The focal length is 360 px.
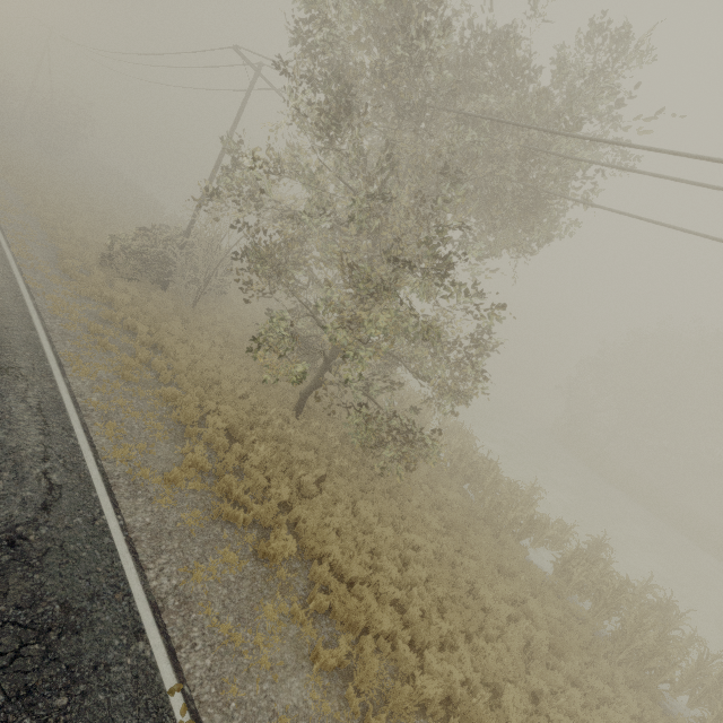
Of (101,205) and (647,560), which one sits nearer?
(647,560)

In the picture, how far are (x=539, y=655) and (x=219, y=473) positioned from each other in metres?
9.70

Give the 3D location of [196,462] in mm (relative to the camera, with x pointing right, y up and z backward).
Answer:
(-4296, -2624, -9383)

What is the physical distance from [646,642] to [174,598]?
12.8 meters

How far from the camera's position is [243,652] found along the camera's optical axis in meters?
6.17

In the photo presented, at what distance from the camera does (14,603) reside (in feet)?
16.9

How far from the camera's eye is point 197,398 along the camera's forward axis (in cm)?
1194

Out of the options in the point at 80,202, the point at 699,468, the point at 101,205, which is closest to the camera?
the point at 80,202

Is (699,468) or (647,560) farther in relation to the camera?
(699,468)

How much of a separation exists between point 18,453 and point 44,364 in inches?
148

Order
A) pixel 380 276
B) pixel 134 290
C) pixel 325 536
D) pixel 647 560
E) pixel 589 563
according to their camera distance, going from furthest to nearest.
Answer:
1. pixel 647 560
2. pixel 134 290
3. pixel 589 563
4. pixel 325 536
5. pixel 380 276

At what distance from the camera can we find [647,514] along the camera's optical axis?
28.8 m

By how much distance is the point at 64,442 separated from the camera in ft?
26.3

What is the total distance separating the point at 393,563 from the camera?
977 cm

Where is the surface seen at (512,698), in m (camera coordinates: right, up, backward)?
(3.06, -6.85, -7.34)

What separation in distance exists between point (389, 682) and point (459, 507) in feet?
25.3

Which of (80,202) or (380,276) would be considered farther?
(80,202)

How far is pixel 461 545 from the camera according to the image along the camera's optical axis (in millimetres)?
12141

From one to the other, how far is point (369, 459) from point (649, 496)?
29516mm
